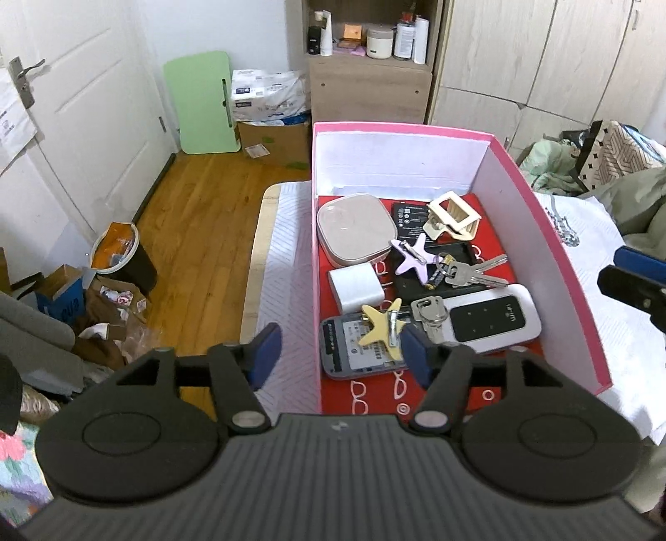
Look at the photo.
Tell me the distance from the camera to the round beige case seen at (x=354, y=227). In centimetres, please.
about 30.0 cm

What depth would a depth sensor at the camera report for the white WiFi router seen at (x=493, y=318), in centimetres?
about 23.7 cm

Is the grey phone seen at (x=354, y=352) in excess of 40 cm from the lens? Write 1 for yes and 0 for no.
0

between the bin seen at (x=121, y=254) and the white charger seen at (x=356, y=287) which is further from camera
the bin

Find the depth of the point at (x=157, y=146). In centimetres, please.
about 135.3 cm

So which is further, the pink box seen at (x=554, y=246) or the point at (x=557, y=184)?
the point at (x=557, y=184)

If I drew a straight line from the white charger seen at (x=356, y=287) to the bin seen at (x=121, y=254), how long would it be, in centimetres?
about 96.9 cm

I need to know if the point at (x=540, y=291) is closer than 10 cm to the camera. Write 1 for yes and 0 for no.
0

